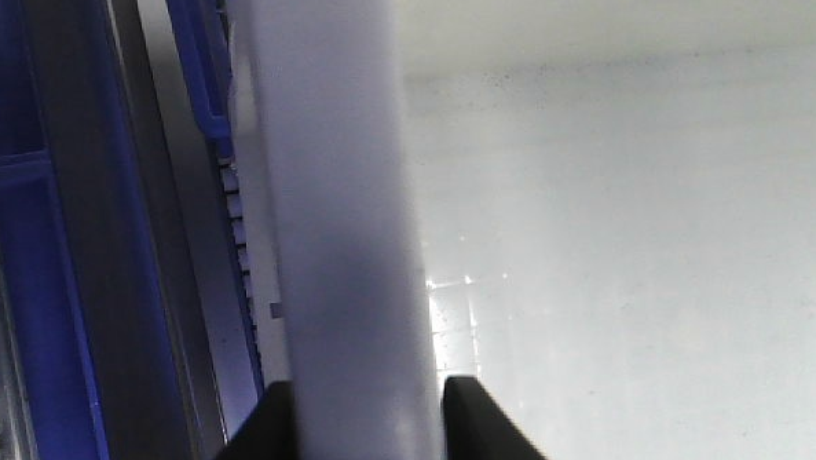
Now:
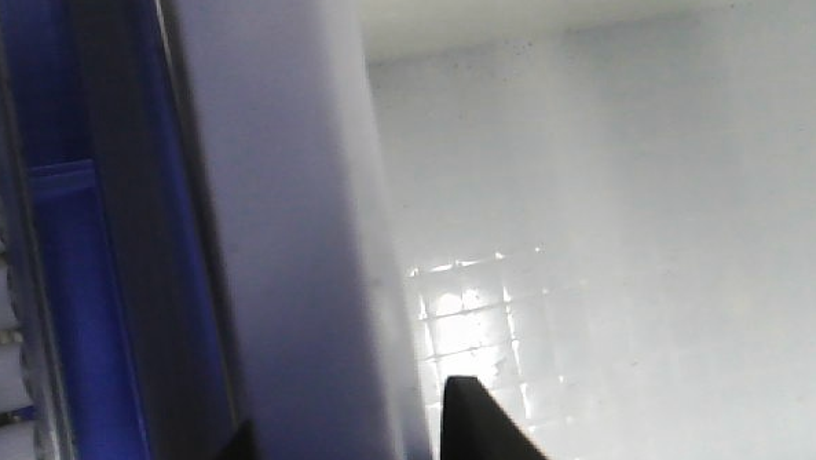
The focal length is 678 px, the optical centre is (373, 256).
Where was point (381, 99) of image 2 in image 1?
hidden
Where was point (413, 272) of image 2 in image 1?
hidden
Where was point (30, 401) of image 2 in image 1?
out of view
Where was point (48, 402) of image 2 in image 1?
[1, 359]
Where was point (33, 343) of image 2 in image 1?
out of view
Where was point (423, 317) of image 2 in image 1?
hidden
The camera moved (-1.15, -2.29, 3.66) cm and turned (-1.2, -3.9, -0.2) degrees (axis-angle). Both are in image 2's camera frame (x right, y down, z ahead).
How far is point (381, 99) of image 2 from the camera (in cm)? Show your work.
Match in image 1: hidden, so can't triangulate
Estimated depth ~ 28.6 cm
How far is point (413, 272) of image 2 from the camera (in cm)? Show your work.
Match in image 1: hidden, so can't triangulate
Estimated depth ~ 28.5 cm
